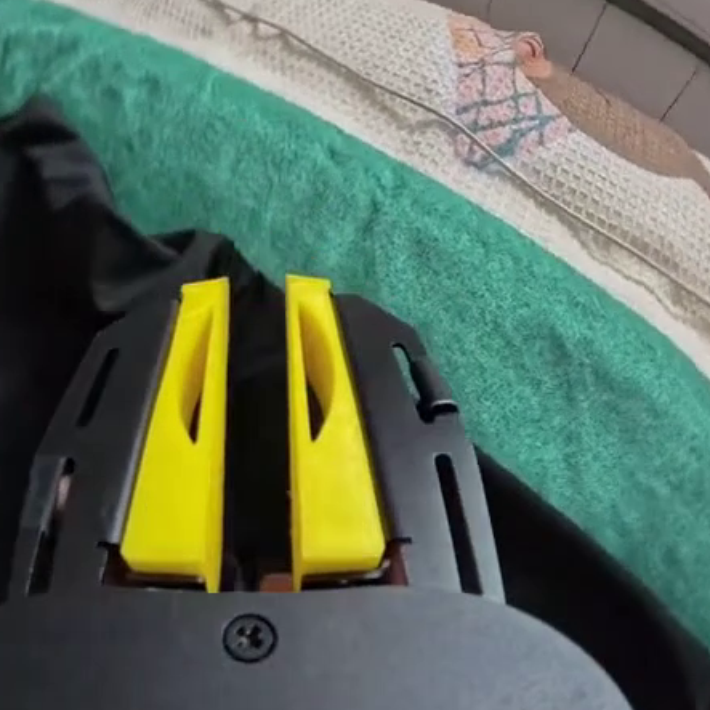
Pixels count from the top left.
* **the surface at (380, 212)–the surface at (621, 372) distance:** 6.9 inches.
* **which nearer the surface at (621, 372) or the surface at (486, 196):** The surface at (621, 372).
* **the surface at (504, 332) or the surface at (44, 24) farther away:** The surface at (44, 24).
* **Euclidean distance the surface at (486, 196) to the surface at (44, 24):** 17.4 inches.
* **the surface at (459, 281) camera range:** 10.0 inches.
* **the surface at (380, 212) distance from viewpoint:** 10.3 inches.
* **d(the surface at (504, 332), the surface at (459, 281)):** 1.5 inches.
